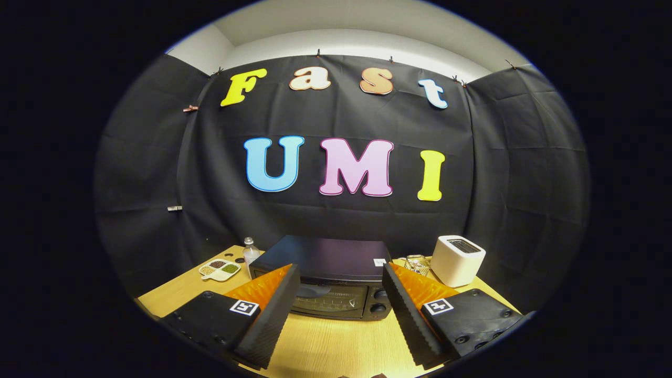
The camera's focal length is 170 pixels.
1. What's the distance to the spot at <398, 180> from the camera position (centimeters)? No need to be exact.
About 84 cm from the camera.
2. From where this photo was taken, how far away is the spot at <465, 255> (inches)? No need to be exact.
15 in.
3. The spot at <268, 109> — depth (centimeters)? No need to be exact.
Its depth is about 77 cm.
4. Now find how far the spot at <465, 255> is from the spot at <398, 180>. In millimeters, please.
Just about 548 mm.
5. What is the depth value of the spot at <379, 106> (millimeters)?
Close to 819 mm.
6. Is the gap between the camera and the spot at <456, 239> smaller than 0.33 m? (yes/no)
No
